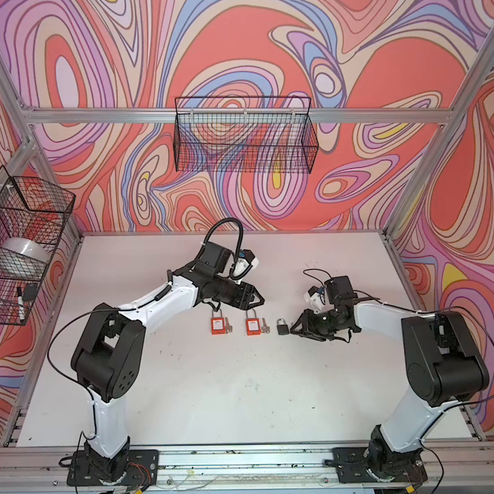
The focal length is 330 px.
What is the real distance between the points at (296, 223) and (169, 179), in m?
0.51
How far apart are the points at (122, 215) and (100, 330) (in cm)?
77.9
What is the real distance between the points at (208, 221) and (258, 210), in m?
0.19
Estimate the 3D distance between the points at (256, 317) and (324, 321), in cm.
22.1
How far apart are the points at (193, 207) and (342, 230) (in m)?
0.59
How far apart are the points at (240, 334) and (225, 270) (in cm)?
27.2
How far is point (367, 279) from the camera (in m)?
0.82
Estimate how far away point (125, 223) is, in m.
1.24
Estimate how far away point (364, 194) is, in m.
1.17
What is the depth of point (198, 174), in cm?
110.5
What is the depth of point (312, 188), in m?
1.16
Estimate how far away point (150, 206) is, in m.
1.19
